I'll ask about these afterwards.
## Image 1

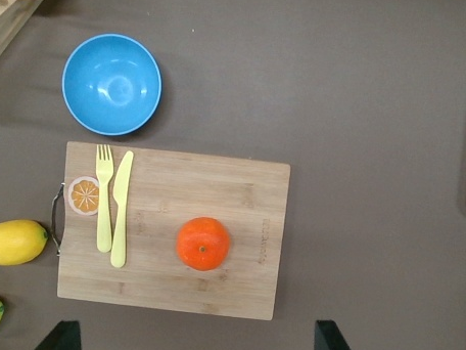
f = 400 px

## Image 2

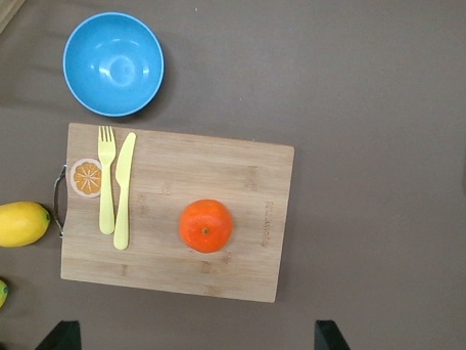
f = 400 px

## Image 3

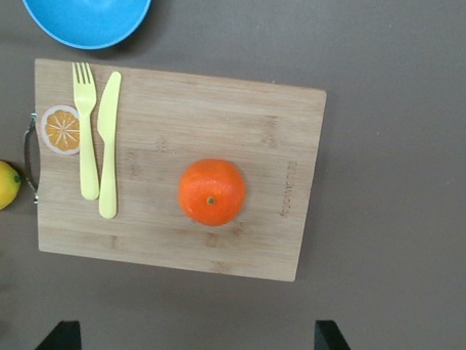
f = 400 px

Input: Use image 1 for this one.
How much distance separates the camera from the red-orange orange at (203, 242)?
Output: 0.520 m
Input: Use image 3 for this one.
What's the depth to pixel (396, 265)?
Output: 0.499 m
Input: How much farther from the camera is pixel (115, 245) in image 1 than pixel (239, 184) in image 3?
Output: 0.157 m
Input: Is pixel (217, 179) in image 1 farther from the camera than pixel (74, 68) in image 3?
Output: Yes
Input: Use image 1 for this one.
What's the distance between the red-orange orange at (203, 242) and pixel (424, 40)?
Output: 0.429 m
